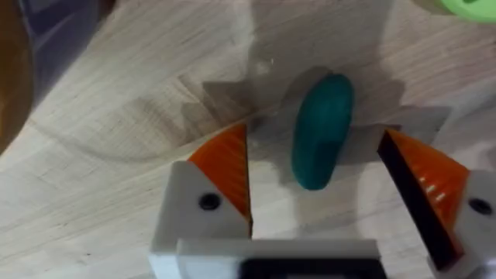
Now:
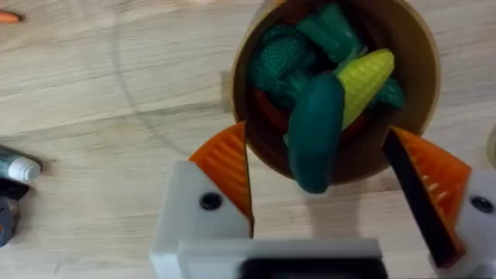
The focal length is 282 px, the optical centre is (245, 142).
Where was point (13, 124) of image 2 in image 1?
out of view
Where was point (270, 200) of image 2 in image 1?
[70, 154]
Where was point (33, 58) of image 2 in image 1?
out of view
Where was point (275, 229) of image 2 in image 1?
[107, 189]
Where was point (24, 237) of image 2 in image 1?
out of view
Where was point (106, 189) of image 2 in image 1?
out of view
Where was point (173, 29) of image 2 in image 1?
out of view
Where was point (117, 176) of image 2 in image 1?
out of view
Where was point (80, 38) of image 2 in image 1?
out of view
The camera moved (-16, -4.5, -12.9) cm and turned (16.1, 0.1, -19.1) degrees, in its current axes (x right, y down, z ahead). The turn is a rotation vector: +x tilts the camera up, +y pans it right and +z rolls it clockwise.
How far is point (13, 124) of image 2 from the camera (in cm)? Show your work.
Same point in image 1: out of view, so can't triangulate
Depth by eye ≈ 34.1 cm
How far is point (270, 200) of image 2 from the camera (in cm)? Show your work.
Same point in image 1: (70, 154)
Lens distortion: small
With the camera's turn undone = (70, 154) rotated by (-16.1, -0.1, 19.1) degrees = (58, 174)
Disparity in x = 58 - 270 = -212 px
Pixels from centre = 58 - 245 = -187 px
Depth = (focal length * move right - pixels from centre * move ahead) / disparity = (282 * (-16) - (-187) * (-12.9)) / (-212) = (-4512 - 2412.3) / (-212) = -6924.3 / (-212) = 32.7 cm
